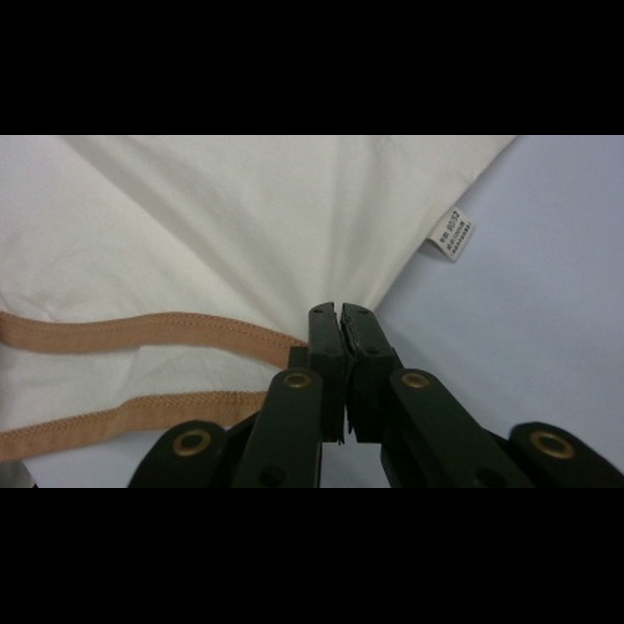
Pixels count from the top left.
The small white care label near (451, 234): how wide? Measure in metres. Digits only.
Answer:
0.014
